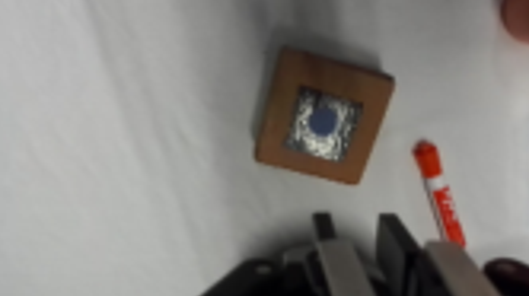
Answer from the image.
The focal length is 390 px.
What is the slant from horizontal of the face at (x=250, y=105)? Approx. 0°
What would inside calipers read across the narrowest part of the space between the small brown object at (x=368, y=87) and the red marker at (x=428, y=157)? Approx. 2.0 in
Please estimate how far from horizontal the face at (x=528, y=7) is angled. Approx. 81°
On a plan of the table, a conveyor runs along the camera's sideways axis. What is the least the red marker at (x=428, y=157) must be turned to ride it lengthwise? Approx. 64°
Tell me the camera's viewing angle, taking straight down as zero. Approx. 15°
